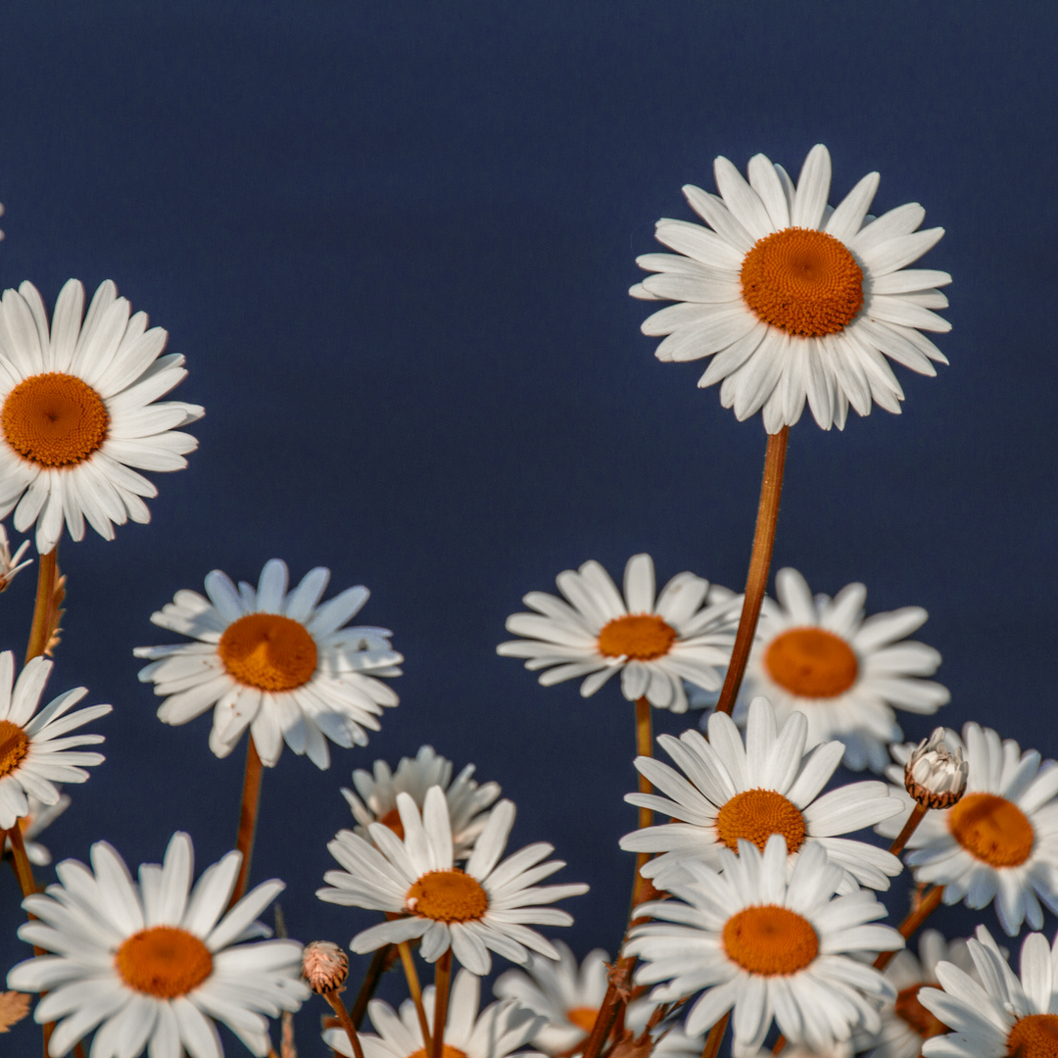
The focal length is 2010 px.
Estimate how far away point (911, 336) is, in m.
0.302
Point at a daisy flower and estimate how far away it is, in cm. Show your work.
Location: (795, 293)
Endpoints: (641, 257), (947, 328)
Size in pixels = √((947 - 641)² + (328 - 257)²) = 314 px
Actual size ≈ 4.7 cm
Distance from the camera = focal length · actual size / size in pixels = 2010 · 4.7 / 314 = 30.1 cm
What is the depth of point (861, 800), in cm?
29.5
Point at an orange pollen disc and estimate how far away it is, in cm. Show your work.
Location: (802, 281)
Endpoints: (743, 261), (861, 304)
Size in pixels = √((861 - 743)² + (304 - 261)²) = 126 px
Actual size ≈ 1.9 cm
Distance from the camera = focal length · actual size / size in pixels = 2010 · 1.9 / 126 = 30.3 cm
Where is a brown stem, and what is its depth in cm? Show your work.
Location: (758, 567)
Endpoints: (728, 710), (783, 426)
Size in pixels = √((783 - 728)² + (710 - 426)²) = 289 px
Actual size ≈ 4.3 cm
Distance from the camera = focal length · actual size / size in pixels = 2010 · 4.3 / 289 = 29.9 cm
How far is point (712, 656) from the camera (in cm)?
35.4
